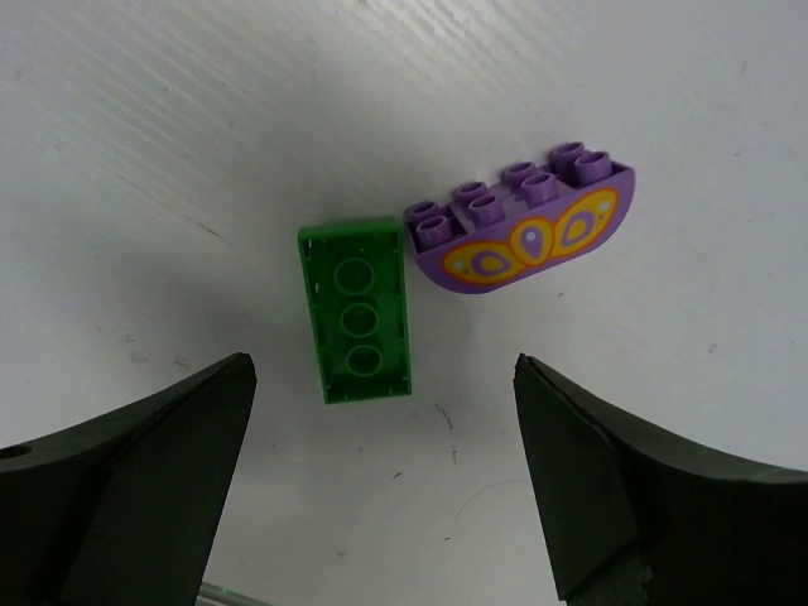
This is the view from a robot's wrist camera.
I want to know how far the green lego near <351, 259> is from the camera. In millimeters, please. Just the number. 153
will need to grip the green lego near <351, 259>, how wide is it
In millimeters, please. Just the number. 31
